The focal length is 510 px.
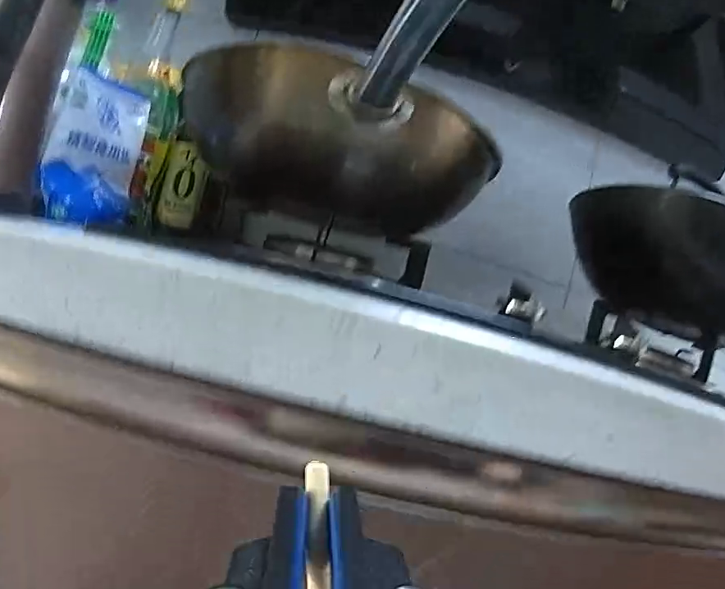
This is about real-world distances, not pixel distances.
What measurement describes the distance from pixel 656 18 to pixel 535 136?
0.986 ft

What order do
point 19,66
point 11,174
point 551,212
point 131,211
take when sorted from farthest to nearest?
point 551,212 > point 131,211 > point 11,174 > point 19,66

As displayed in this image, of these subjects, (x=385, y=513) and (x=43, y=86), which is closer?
(x=385, y=513)

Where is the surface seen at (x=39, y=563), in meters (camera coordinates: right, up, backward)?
(-0.172, -0.138, -0.199)

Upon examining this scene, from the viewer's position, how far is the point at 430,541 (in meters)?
0.207

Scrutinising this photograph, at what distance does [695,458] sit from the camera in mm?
205

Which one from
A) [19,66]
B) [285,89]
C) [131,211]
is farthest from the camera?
[131,211]

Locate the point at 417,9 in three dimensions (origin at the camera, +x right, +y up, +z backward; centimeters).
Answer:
(3.4, 16.6, -25.7)

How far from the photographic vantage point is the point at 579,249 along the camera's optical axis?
1.754 ft

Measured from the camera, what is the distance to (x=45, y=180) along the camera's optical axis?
376mm

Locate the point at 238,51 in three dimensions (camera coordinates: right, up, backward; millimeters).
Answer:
(-93, 196, -359)

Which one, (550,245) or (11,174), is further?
(550,245)

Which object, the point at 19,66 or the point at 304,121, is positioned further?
the point at 304,121

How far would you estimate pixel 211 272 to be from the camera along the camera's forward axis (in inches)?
7.49

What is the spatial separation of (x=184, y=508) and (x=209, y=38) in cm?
77.7

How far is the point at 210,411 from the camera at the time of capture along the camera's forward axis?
0.649 feet

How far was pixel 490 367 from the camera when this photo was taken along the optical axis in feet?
0.646

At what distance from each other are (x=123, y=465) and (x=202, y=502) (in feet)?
0.133

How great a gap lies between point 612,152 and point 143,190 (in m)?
0.743

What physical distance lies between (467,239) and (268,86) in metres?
0.482

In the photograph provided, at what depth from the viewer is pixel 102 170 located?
0.440 metres

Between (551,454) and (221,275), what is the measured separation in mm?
157

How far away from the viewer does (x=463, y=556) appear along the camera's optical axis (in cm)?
20.9
